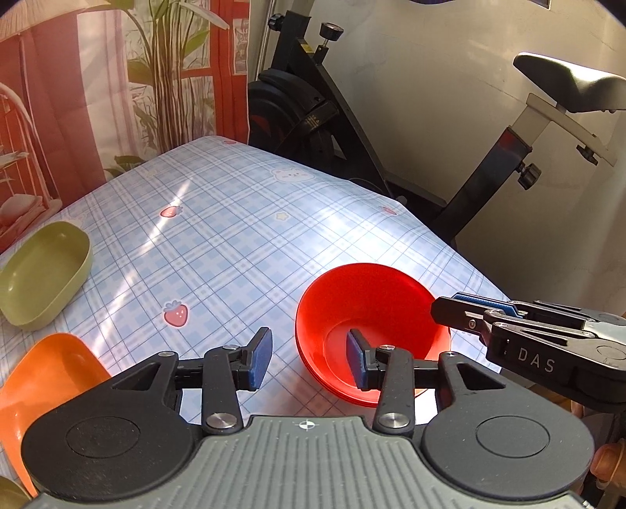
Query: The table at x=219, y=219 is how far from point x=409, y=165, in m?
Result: 0.752
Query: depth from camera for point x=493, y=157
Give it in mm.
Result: 453
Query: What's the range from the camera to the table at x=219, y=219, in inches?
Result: 13.7
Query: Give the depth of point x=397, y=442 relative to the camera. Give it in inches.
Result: 2.0
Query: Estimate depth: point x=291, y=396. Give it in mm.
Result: 216
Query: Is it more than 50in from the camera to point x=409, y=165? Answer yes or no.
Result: No.
